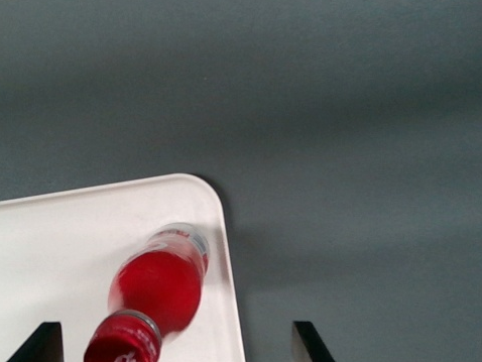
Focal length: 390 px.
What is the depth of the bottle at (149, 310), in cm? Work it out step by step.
Physical size: about 4.4 cm
Edge pixels: (111, 285), (180, 331)
Size in the image = sqrt((180 - 111)^2 + (331 - 285)^2) = 83 px
Depth = focal length * physical size / size in the image = 390 * 4.4 / 83 = 20.7 cm
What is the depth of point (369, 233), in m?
0.319
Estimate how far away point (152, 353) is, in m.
0.157
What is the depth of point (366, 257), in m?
0.321
